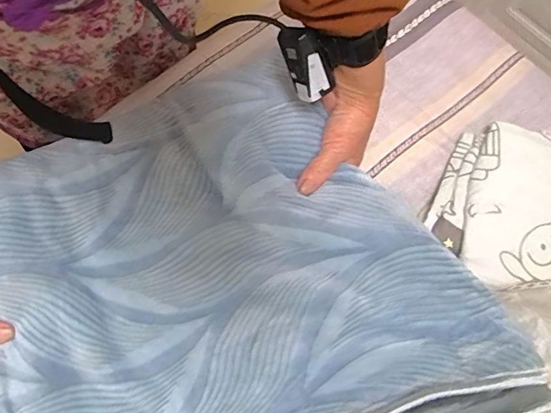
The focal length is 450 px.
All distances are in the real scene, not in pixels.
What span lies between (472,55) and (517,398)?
0.499m

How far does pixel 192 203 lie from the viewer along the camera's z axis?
0.481 meters

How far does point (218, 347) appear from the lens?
0.449m

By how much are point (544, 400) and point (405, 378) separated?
0.349ft

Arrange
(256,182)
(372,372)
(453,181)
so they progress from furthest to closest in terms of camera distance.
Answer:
1. (453,181)
2. (256,182)
3. (372,372)

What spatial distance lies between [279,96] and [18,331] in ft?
1.164

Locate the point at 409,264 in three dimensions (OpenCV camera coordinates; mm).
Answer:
(120, 52, 423)

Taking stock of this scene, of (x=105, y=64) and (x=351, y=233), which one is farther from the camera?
(x=105, y=64)

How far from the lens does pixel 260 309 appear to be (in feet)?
1.475

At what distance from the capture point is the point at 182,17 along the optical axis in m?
0.646

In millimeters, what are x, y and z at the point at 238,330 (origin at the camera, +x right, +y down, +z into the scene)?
(-38, 120, 448)

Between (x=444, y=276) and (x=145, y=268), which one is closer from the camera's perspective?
(x=444, y=276)

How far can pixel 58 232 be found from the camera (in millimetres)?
457

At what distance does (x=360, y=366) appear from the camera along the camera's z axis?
414 mm

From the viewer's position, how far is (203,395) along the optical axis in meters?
0.438

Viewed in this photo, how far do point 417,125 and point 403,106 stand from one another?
3.7 centimetres

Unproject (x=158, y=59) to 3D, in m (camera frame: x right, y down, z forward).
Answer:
(-0.187, -0.235, 0.680)

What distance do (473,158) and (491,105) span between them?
101 millimetres

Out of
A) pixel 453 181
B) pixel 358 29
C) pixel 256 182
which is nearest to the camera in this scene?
pixel 358 29

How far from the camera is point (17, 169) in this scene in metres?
0.475

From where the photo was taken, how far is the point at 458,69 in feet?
2.236

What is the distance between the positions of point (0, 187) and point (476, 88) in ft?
2.096

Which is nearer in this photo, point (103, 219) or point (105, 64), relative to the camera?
point (103, 219)
